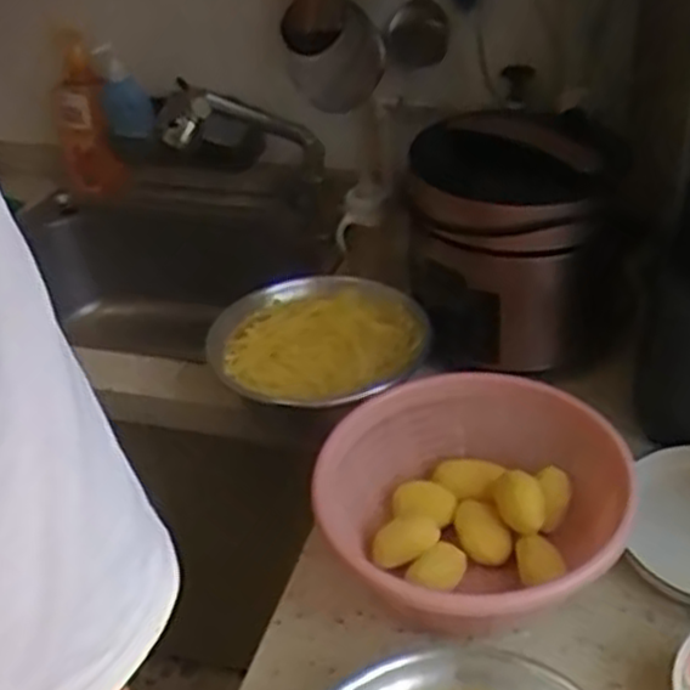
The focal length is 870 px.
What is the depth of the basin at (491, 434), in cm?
81.8
